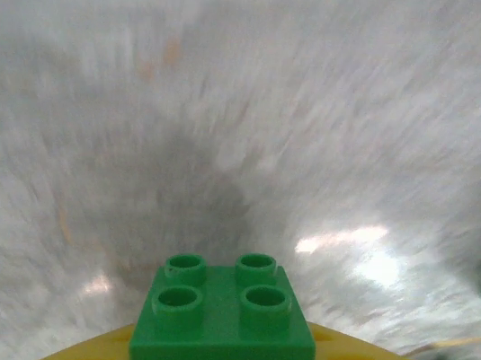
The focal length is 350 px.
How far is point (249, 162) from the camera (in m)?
0.099
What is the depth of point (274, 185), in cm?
10.1
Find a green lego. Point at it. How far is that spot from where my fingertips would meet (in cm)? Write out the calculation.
Where the fingertips would meet: pixel (218, 341), depth: about 9.3 cm
Green lego: pixel (222, 345), depth: about 5.9 cm
Ahead = object depth - fingertip depth = 5.9 - 9.3 = -3.4 cm
Right of the fingertips: about 0.0 cm
Down from the fingertips: about -1.2 cm
Total distance = sqrt(ahead^2 + right^2 + down^2) = sqrt((-3.4)^2 + 0.0^2 + (-1.2)^2) = 3.6 cm
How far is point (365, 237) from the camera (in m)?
0.106
